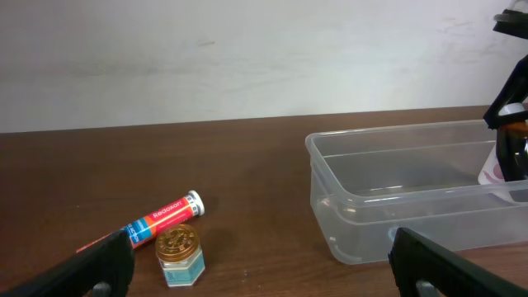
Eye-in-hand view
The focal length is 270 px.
Input: A crop window starts centred on the image; to move it farther from the container located at <394, 173>, should it slide left or right?
a: right
b: left
Output: b
Input: Within the frame, could more equal-width items be lined up side by side to the right of the container located at <394, 173> than to its left?
a: yes
b: no
Output: b
